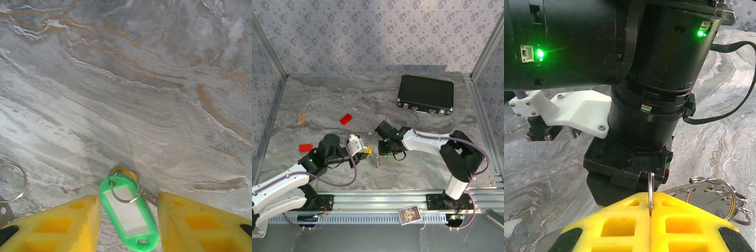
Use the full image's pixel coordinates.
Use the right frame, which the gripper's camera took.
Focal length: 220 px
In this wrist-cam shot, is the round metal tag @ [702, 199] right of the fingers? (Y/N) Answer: Y
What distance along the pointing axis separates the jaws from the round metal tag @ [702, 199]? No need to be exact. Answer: Approximately 13 centimeters
